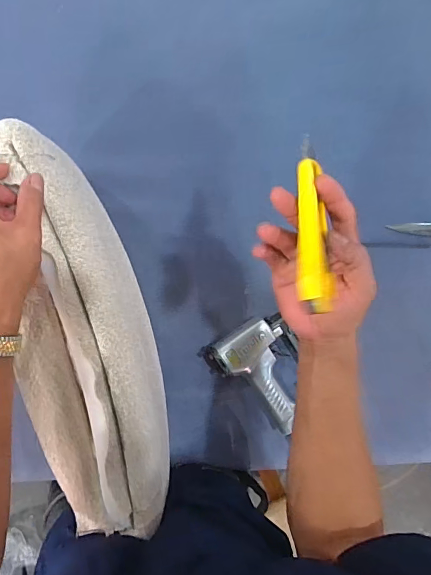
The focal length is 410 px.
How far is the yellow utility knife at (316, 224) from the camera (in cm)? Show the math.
Edges: (308, 135), (308, 306)
Physical size across the view ≈ 13.1 cm
Apparent size = 306 - 135 = 171 px
Depth = focal length × physical size / apparent size = 410 × 13.1 / 171 = 31.4 cm
